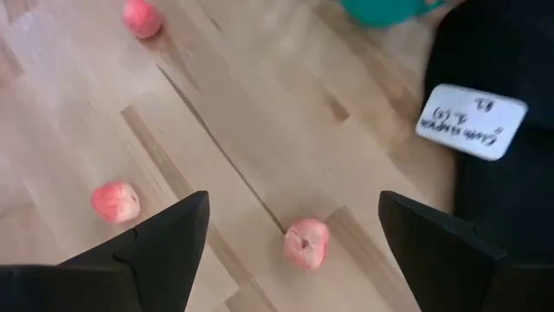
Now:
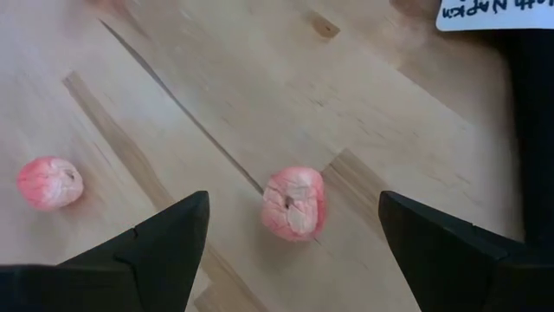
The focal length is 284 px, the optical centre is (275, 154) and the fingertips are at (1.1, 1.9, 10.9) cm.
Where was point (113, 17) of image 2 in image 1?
[168, 65]
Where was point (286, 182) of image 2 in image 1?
[305, 230]
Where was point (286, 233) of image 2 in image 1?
[301, 264]
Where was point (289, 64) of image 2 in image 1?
[309, 134]
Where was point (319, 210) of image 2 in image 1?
[325, 251]
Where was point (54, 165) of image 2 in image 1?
[123, 190]
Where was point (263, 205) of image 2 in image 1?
[285, 242]
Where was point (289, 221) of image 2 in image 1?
[304, 257]
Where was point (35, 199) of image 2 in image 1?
[108, 215]
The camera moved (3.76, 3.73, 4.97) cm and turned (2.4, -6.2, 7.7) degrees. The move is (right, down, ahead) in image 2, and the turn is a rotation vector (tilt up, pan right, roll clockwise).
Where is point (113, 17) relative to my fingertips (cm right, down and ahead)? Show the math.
Match in image 1: (168, 65)
Lens distortion: small
With the camera's turn undone = (168, 65) rotated by (-2.4, 6.2, -7.7) degrees = (193, 93)
Disparity in x = 193 - 113 = 80 px
Pixels from centre = 193 - 275 = -82 px
Depth = (focal length × move right - pixels from centre × move ahead) / disparity = (284 × 3.76 - (-82) × 4.97) / 80 = (1067.84 - (-407.54)) / 80 = 1475.38 / 80 = 18.4 cm
Right of the camera ≈ -10.6 cm
Down from the camera ≈ -9.0 cm
Offset = (right, down, depth) - fingertips = (-10.6, -9.0, 18.4) - (1.1, 1.9, 10.9) = (-11.7, -10.9, 7.5) cm
Would the fingertips close on that exact spot? no
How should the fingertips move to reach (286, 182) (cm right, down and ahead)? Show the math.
Match in image 1: (305, 230)
Lens distortion: small
With the camera's turn undone = (305, 230) rotated by (-2.4, 6.2, -7.7) degrees = (348, 238)
Disparity in x = 348 - 286 = 62 px
Pixels from centre = 348 - 275 = 73 px
Depth = (focal length × move right - pixels from centre × move ahead) / disparity = (284 × 3.76 - 73 × 4.97) / 62 = (1067.84 - 362.81) / 62 = 705.03 / 62 = 11.4 cm
Right of the camera = (x - centre x) × depth / focal length = (286 - 275) × 11.4 / 284 = 0.4 cm
Down from the camera = (y - centre y) × depth / focal length = (182 - 154) × 11.4 / 284 = 1.1 cm
Offset = (right, down, depth) - fingertips = (0.4, 1.1, 11.4) - (1.1, 1.9, 10.9) = (-0.7, -0.8, 0.5) cm
Would the fingertips close on that exact spot? maybe
